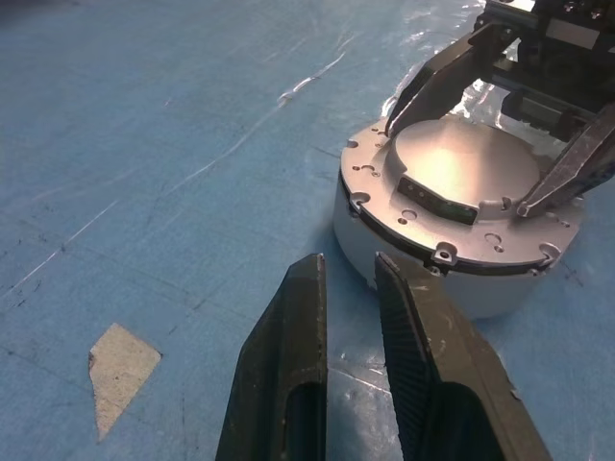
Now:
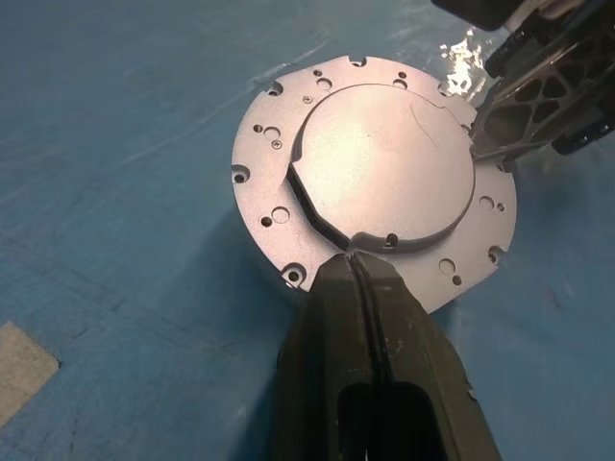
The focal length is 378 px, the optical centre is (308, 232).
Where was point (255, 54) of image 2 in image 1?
[280, 71]
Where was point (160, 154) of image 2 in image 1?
[213, 172]
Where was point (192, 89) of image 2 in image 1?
[230, 110]
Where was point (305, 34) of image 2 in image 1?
[323, 47]
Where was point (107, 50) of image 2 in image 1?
[149, 80]
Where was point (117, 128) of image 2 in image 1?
[171, 151]
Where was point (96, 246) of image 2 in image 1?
[172, 256]
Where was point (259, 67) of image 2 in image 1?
[287, 84]
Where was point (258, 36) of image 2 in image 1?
[280, 54]
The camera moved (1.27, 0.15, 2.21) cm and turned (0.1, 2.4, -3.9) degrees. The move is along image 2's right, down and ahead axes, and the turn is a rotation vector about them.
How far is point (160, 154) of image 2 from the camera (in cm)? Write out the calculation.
In image 1: (213, 172)
Lens distortion: small
Corrected for the turn = (213, 172) rotated by (-0.1, -2.4, 3.9) degrees = (200, 165)
Parallax in x = 200 - 160 = 40 px
Pixels from centre = 200 - 308 = -108 px
Depth = (focal length · move right - pixels from centre · move ahead) / parallax = (378 · 1.27 - (-108) · 2.21) / 40 = (480.06 - (-238.68)) / 40 = 718.74 / 40 = 18.0 cm
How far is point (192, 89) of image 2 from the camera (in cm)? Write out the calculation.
In image 1: (230, 110)
Lens distortion: small
Corrected for the turn = (230, 110) rotated by (-0.1, -2.4, 3.9) degrees = (222, 104)
Parallax in x = 222 - 192 = 30 px
Pixels from centre = 222 - 308 = -86 px
Depth = (focal length · move right - pixels from centre · move ahead) / parallax = (378 · 1.27 - (-86) · 2.21) / 30 = (480.06 - (-190.06)) / 30 = 670.12 / 30 = 22.3 cm
